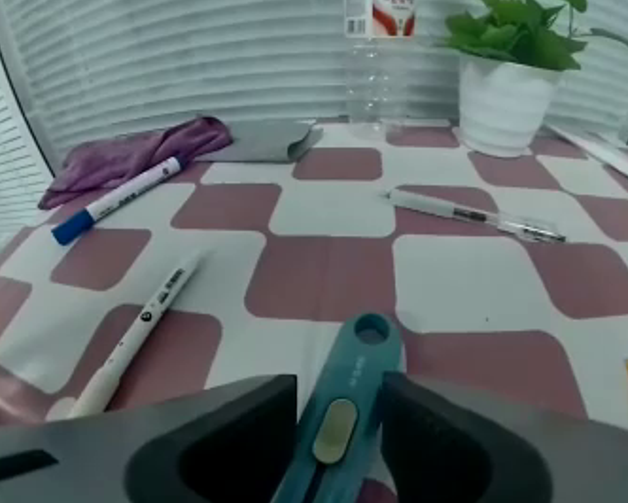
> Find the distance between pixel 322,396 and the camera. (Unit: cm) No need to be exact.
10
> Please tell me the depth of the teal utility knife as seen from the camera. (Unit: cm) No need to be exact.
9
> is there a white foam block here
No.
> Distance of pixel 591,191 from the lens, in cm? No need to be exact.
20
